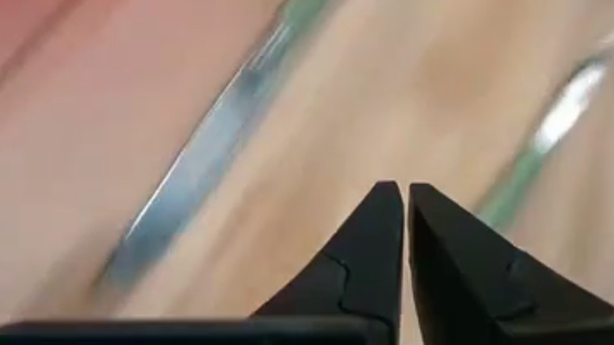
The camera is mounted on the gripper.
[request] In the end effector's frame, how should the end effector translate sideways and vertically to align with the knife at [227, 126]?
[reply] Left 66 millimeters, then down 33 millimeters.
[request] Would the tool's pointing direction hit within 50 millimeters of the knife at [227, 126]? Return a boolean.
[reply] False
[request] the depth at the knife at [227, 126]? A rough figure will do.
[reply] Approximately 237 millimeters.
